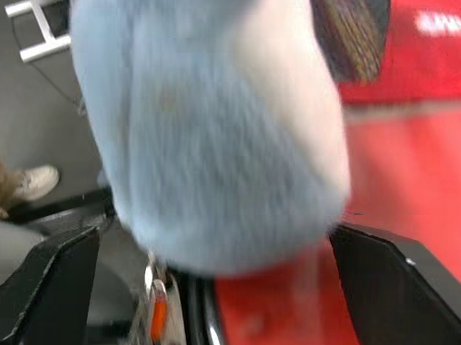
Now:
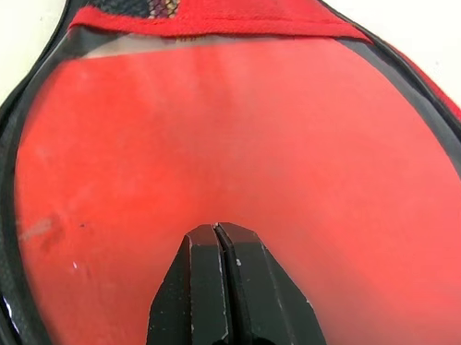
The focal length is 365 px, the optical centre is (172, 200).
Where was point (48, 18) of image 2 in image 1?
hidden
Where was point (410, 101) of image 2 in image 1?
out of view
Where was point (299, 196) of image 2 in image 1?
out of view
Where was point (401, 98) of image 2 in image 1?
out of view
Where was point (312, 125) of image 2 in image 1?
out of view
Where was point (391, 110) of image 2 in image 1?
out of view
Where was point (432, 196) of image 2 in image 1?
out of view
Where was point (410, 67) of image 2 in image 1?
out of view
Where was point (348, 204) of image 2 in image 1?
out of view
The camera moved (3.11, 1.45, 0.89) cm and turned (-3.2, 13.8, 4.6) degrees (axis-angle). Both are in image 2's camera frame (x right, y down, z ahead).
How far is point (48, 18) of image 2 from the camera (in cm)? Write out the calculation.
Same point in image 1: hidden, so can't triangulate
Depth by eye: about 16.1 cm
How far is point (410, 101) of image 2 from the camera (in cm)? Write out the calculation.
Same point in image 1: out of view, so can't triangulate
Depth by eye: about 14.0 cm
